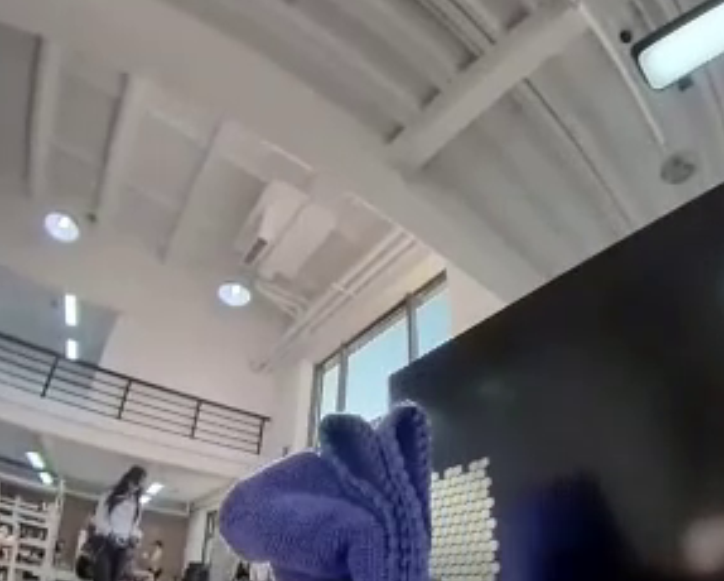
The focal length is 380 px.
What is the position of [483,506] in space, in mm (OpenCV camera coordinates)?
(49, 86, 133)

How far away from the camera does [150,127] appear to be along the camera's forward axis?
5.269m

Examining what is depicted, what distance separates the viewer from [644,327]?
0.116m

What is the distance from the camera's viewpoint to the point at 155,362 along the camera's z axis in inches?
244.08

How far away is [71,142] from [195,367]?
424.8 cm

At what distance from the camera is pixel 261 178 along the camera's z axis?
541.7cm

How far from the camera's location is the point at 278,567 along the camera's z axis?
0.090 m

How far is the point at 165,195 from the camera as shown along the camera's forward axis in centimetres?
617.2

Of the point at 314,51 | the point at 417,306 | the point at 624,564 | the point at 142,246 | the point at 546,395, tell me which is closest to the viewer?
the point at 624,564

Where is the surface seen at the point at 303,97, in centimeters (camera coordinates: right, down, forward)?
(-26.1, -87.0, 170.8)

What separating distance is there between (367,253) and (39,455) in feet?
20.590

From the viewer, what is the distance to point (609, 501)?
96 mm

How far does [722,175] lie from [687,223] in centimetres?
261.8

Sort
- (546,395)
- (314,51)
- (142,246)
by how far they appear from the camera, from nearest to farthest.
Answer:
(546,395) → (314,51) → (142,246)

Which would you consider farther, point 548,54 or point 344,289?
point 344,289

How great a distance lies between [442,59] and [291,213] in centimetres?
404.4

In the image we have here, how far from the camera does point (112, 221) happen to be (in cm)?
644.6

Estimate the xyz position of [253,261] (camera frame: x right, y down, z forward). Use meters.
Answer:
(-1.565, -0.449, 5.583)

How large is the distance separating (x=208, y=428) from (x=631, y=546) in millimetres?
7202

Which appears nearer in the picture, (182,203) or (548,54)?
(548,54)

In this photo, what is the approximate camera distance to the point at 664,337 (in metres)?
0.108

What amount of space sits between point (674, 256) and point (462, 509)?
132mm

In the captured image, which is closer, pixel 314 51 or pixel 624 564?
pixel 624 564
